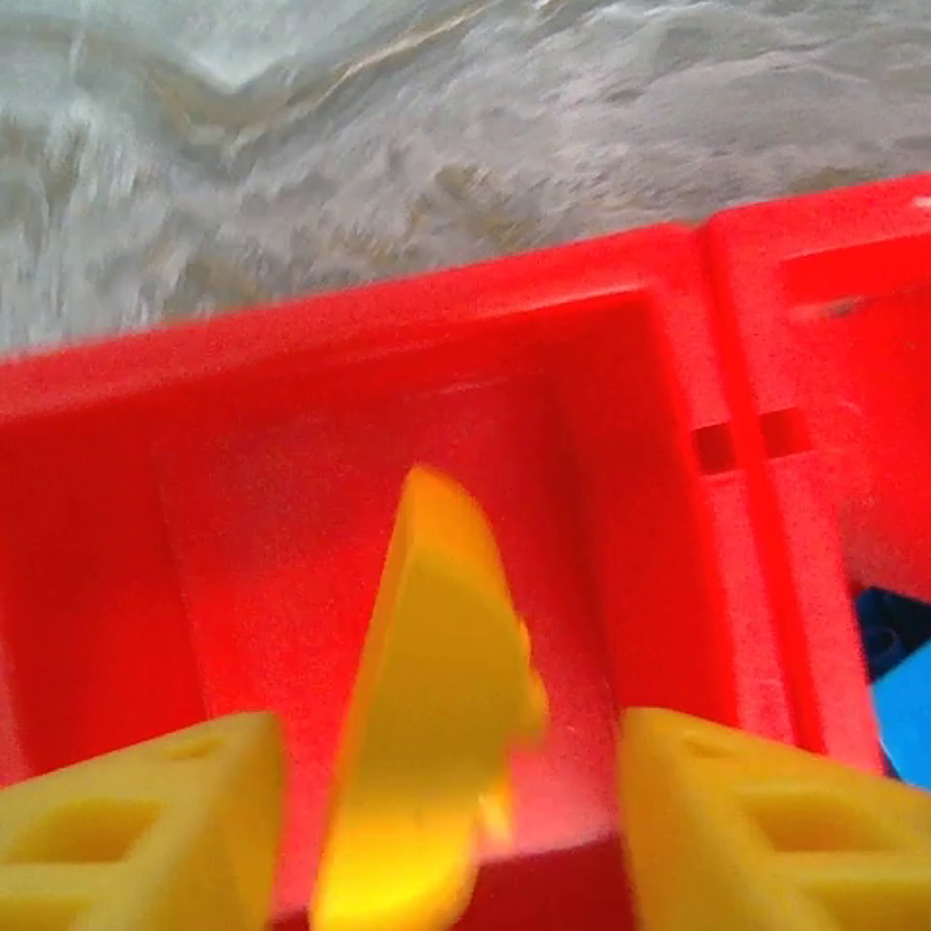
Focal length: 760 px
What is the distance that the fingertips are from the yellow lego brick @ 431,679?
The straight-line distance between the gripper tips and the yellow lego brick @ 431,679 is 1.0 cm.
